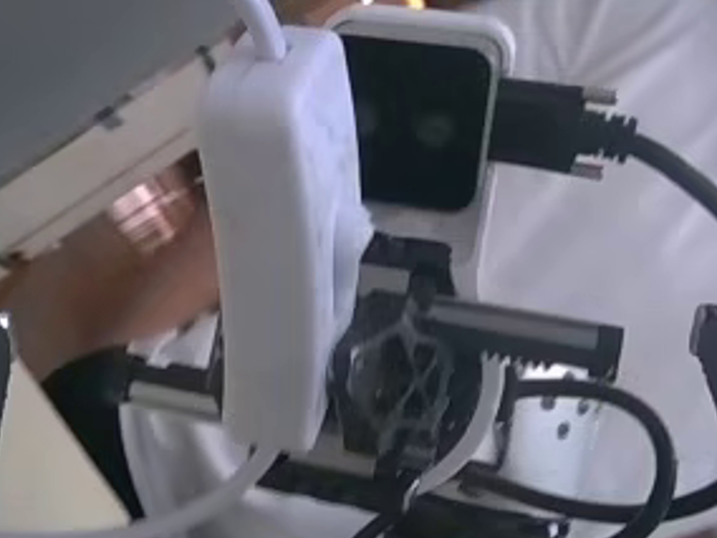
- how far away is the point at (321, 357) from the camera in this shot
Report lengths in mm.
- 128 mm.
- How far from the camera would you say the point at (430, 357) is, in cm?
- 20.2 cm.
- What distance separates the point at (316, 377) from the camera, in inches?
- 5.1 in.
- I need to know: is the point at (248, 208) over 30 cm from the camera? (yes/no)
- No.
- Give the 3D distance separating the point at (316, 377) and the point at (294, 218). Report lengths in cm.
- 2.5 cm.
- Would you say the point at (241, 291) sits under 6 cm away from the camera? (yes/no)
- No.
